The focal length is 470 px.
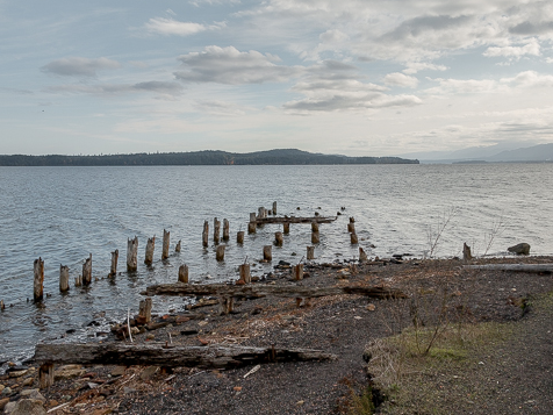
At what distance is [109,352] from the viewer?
8662 millimetres

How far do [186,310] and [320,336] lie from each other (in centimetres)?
697

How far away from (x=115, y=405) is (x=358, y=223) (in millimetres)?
32719

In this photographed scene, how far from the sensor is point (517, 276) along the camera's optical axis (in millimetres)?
15486

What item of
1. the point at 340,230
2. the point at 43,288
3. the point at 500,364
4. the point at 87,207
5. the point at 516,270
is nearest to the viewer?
the point at 500,364

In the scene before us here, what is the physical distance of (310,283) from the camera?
720 inches

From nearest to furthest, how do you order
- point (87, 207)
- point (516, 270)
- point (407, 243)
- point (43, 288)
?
point (516, 270) → point (43, 288) → point (407, 243) → point (87, 207)

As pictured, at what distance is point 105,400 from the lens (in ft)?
26.7

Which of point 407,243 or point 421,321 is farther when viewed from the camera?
point 407,243

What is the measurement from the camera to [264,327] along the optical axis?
11635 mm

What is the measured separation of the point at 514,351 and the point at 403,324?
274 cm

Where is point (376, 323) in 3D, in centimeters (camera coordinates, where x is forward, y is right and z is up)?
(1104, 233, -270)

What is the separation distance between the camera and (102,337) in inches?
532

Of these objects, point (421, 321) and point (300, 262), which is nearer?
point (421, 321)

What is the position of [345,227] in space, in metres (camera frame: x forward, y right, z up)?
(37.26, 5.44, -1.56)

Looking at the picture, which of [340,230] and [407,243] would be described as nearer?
[407,243]

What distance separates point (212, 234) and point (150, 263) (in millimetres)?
10485

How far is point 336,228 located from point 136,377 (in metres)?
29.3

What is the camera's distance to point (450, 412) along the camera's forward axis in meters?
5.45

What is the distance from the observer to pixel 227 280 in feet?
67.6

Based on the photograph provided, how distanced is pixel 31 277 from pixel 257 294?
13.3 m

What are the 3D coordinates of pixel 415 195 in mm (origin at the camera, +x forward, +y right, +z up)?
(66137, 19356, 1609)

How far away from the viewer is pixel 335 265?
2281 centimetres
